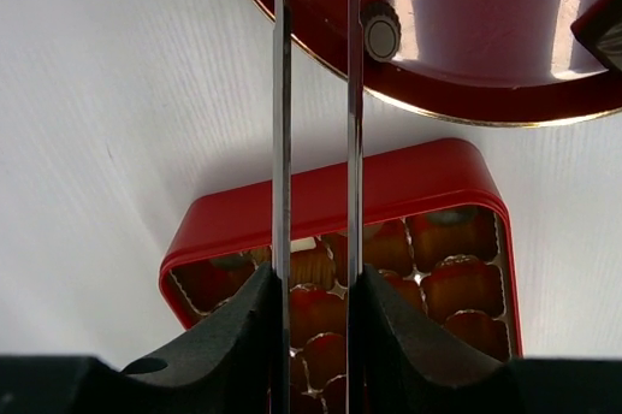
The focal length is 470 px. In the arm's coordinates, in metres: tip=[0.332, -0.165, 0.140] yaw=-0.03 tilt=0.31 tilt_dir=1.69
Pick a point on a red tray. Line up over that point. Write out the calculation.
Red tray: pixel (439, 176)
Where the gripper would land: (329, 122)
Offset right in the image: about 0.054 m
Offset up in the image: about -0.011 m
Image right, in the arm's axes = (cos(yaw), sin(yaw)) = (cos(-0.03), sin(-0.03)) = (1.000, -0.030)
Image up, in the arm's axes = (-sin(yaw), cos(yaw)) = (0.030, 1.000)
Move = offset right * image right + offset up * image up = 0.054 * (1.000, -0.030) + (-0.011) * (0.030, 1.000) = (0.054, -0.013) m
New position = tip + move = (0.332, -0.165) + (0.054, -0.013) = (0.386, -0.178) m
Length of the move = sqrt(0.054^2 + (-0.013)^2) = 0.056 m
Already lined up (within 0.02 m)? 0.056 >= 0.02, so no
